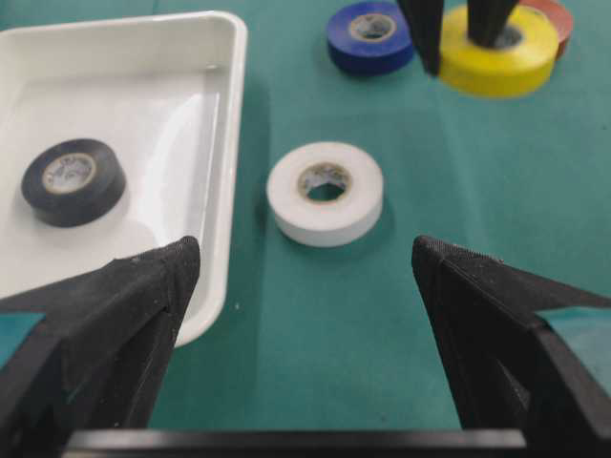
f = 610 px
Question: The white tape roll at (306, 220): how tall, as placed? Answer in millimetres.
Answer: 21 millimetres

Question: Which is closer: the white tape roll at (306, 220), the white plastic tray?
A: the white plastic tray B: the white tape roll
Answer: B

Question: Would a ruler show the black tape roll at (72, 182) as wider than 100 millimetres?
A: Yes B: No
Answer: B

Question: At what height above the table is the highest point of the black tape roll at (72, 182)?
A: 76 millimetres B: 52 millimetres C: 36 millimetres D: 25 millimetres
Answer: D

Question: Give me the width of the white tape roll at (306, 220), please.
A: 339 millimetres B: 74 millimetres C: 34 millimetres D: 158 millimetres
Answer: B

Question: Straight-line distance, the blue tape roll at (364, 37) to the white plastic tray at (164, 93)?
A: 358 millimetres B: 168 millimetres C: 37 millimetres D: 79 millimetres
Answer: B

